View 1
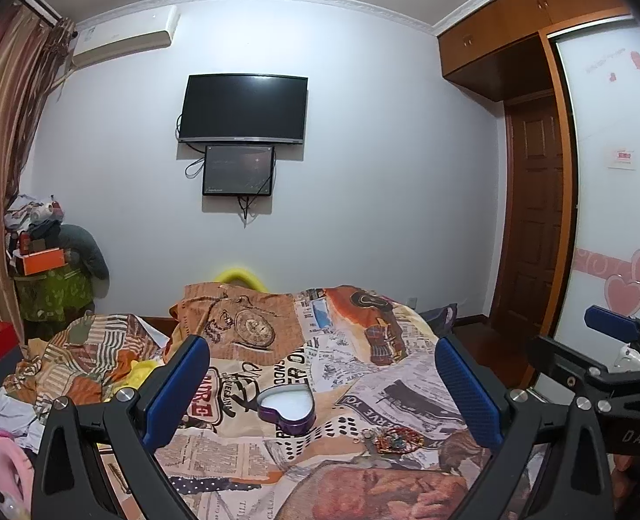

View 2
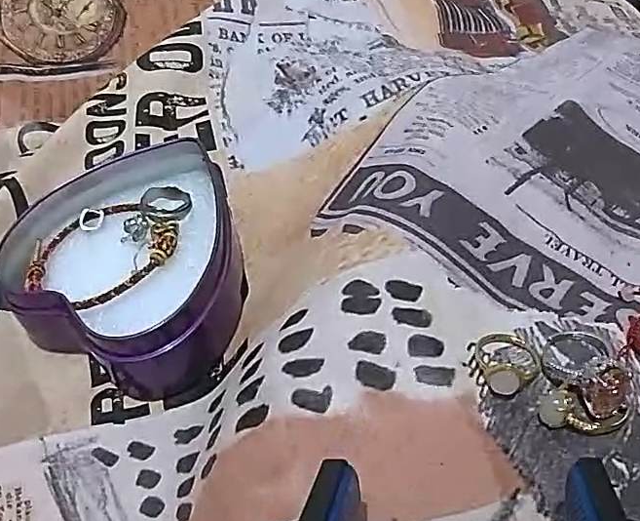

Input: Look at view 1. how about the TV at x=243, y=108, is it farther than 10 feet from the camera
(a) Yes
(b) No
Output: (b) No
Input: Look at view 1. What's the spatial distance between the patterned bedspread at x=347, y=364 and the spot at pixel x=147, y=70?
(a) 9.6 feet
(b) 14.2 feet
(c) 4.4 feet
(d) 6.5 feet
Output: (d) 6.5 feet
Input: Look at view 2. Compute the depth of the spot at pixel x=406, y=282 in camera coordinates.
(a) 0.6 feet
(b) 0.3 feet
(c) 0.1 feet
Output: (a) 0.6 feet
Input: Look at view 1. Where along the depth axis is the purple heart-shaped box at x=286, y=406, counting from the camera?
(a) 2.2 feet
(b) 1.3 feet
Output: (b) 1.3 feet
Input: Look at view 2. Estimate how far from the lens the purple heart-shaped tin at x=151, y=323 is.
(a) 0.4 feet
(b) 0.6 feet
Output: (b) 0.6 feet
